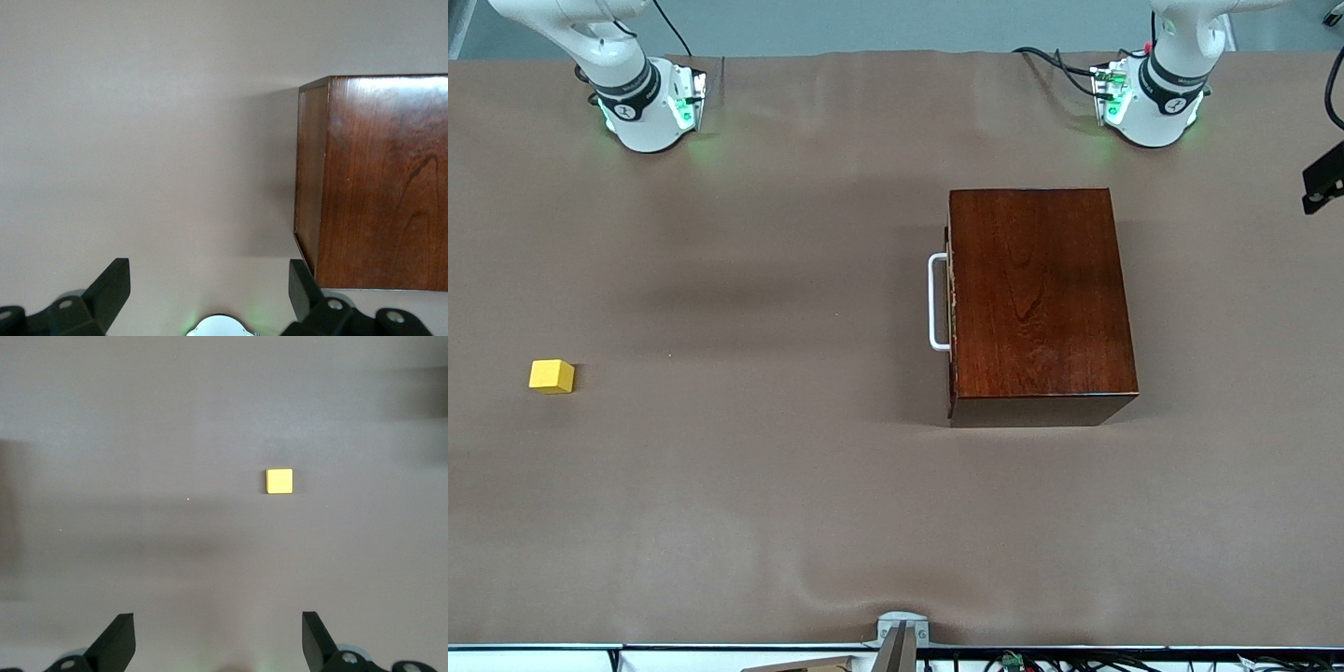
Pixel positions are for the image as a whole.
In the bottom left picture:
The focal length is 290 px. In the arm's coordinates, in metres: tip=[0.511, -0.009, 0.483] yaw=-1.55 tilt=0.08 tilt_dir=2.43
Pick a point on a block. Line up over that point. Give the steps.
Block: pixel (280, 481)
Spot straight below the gripper: (242, 502)
Gap right in the image ≈ 0.079 m
Gap up in the image ≈ 0.050 m
Image right, in the arm's axes = (cos(yaw), sin(yaw)) = (cos(-1.55), sin(-1.55)) = (0.021, -1.000)
Image up, in the arm's axes = (-sin(yaw), cos(yaw)) = (1.000, 0.021)
Move = gap right × image right + gap up × image up = 0.079 × (0.021, -1.000) + 0.050 × (1.000, 0.021) = (0.052, -0.078) m
New position = tip + move = (0.511, -0.009) + (0.052, -0.078) = (0.563, -0.087) m
Distance to move = √(0.052² + (-0.078)²) = 0.094 m
Lined up to begin with (within 0.02 m)? 0.094 ≥ 0.02, so no
